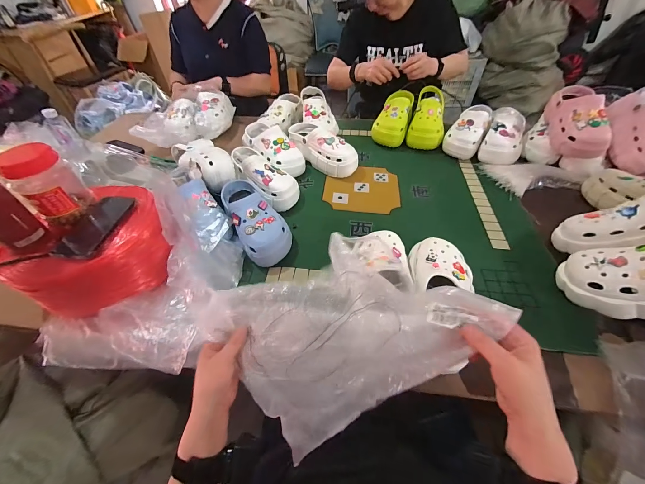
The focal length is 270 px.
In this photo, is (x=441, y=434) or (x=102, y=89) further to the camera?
(x=102, y=89)

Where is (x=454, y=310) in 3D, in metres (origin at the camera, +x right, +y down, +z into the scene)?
(0.175, 0.090, 0.364)

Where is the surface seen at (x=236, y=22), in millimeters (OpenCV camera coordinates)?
(-353, -902, 1128)

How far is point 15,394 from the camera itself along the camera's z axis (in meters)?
0.756

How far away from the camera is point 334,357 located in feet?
1.216

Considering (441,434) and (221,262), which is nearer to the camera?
(441,434)

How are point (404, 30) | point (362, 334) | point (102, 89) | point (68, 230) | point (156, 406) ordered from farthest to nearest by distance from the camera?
1. point (102, 89)
2. point (404, 30)
3. point (156, 406)
4. point (68, 230)
5. point (362, 334)

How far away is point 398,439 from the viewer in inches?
18.53

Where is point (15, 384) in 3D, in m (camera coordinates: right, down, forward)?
(-0.859, 0.397, 0.765)

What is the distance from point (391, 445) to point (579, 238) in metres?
0.573

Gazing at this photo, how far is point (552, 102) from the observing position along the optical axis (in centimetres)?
85.3

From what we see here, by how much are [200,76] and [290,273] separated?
1155 mm

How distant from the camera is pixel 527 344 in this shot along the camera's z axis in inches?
12.46

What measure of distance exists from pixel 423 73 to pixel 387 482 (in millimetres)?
1143

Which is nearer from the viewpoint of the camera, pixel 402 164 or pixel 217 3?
pixel 402 164

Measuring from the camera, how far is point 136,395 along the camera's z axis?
0.892 meters

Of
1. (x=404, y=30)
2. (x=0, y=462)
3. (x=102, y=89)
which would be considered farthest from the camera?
(x=102, y=89)

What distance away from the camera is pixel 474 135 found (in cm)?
87.9

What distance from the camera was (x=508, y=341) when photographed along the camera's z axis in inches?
12.64

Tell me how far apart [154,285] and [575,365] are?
0.822 m

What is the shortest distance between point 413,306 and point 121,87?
172.1 cm

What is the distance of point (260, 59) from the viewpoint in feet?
4.037

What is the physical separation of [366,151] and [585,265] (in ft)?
2.163
